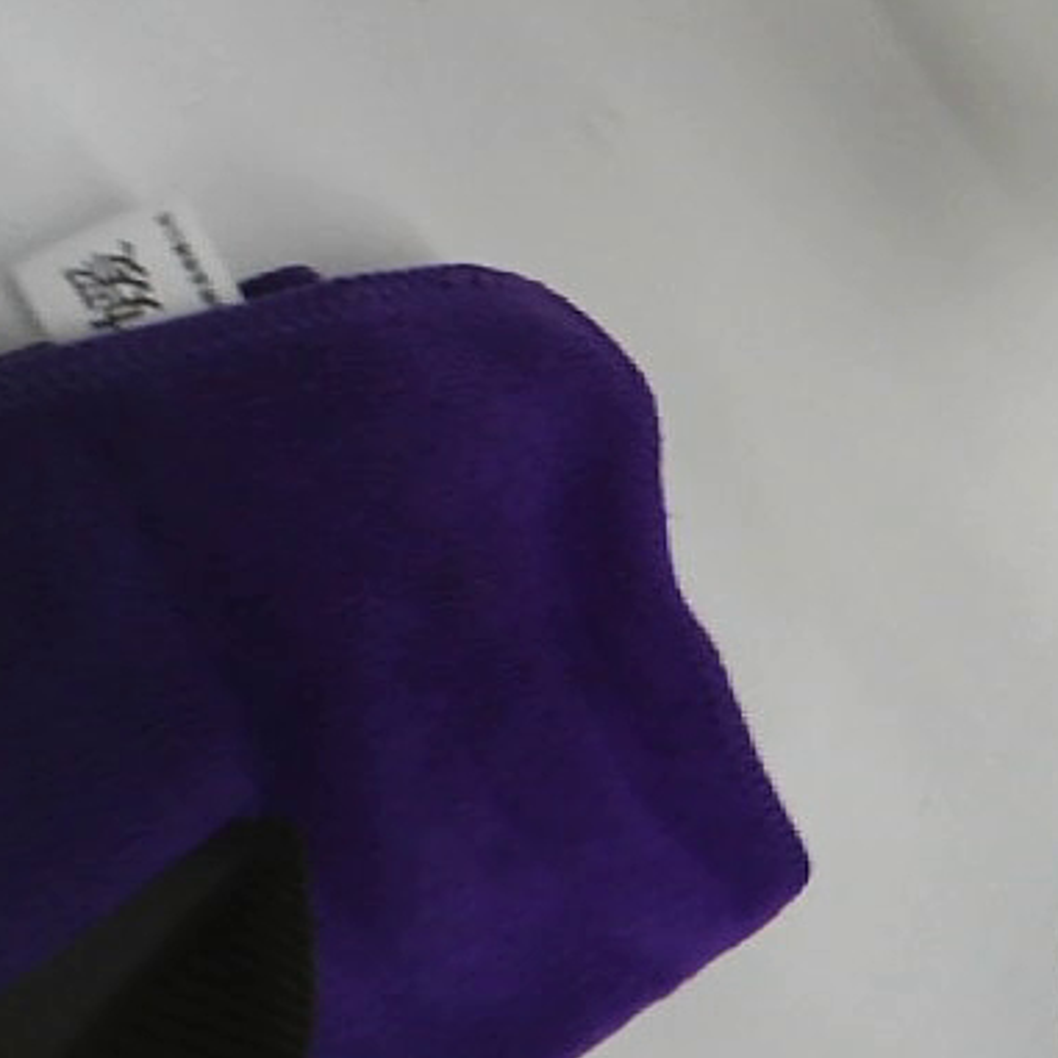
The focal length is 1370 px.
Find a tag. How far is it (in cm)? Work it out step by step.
Pixel: (145, 267)
Endpoints: (24, 294), (213, 250)
Span in pixels = sqrt((213 - 24)^2 + (294 - 250)^2) = 194 px
Actual span: about 2.9 cm
Depth = focal length * actual span / span in pixels = 1370 * 2.9 / 194 = 20.5 cm
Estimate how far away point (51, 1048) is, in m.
0.081
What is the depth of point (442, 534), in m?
0.222
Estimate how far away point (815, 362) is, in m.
0.293
